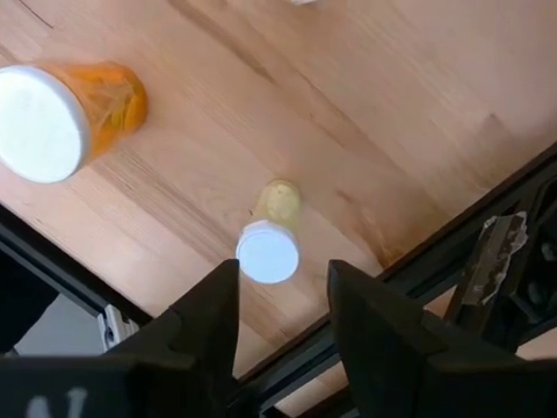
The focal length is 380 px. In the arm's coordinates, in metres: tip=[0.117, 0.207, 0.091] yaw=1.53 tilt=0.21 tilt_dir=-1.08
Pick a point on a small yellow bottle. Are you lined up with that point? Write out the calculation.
Small yellow bottle: pixel (272, 237)
Spot straight below the gripper: (309, 161)
Error right in the picture ≈ -0.011 m
Error up in the picture ≈ -0.010 m
Picture right, in the arm's axes = (cos(yaw), sin(yaw)) = (cos(1.53), sin(1.53)) = (0.041, 0.999)
Picture up, in the arm's axes = (-sin(yaw), cos(yaw)) = (-0.999, 0.041)
Move = error right · picture right + error up · picture up = -0.011 · (0.041, 0.999) + (-0.010) · (-0.999, 0.041) = (0.010, -0.011) m
Target = tip + move = (0.117, 0.207) + (0.010, -0.011) = (0.127, 0.196) m
Distance to move = √(0.010² + (-0.011)²) = 0.015 m
Lined up (within 0.02 m)? 0.015 < 0.02, so yes
